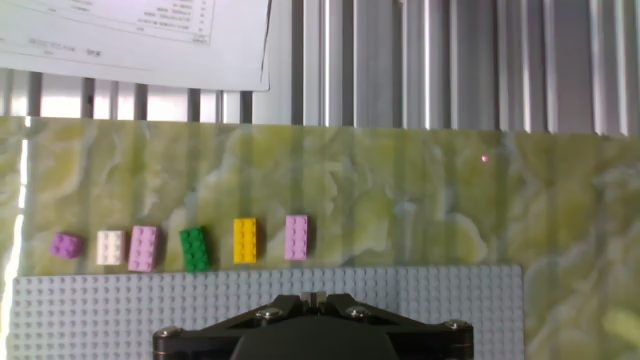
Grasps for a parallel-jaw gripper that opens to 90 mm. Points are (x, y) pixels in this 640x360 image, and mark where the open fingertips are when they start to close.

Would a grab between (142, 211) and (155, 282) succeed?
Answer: Yes

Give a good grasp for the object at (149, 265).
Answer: [[144, 280], [149, 215]]

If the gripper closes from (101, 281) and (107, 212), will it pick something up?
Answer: Yes

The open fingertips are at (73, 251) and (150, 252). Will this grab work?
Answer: No

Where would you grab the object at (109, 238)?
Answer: [[111, 270], [112, 223]]

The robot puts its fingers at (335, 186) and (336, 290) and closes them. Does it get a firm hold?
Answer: No

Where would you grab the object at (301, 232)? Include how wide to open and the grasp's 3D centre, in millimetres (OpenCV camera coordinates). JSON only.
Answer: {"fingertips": [[272, 238], [320, 238]], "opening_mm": 36, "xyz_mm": [-20, 47, 342]}

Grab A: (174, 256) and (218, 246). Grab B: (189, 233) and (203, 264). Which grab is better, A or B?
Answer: A

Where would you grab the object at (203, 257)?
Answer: [[170, 255], [222, 243]]

